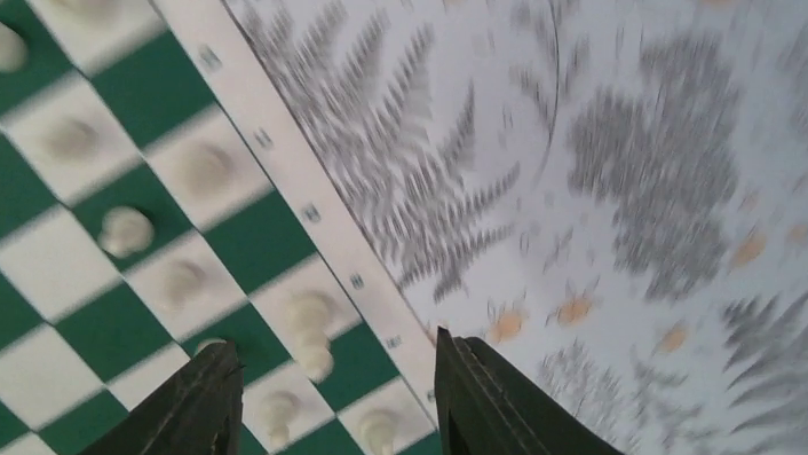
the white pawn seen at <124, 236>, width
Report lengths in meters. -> 0.020 meters.
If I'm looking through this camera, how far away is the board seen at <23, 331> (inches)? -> 8.0 inches.
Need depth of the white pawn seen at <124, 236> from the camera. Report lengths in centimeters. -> 19.3 centimeters.
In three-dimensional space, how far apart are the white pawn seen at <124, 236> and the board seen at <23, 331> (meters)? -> 0.063 meters.
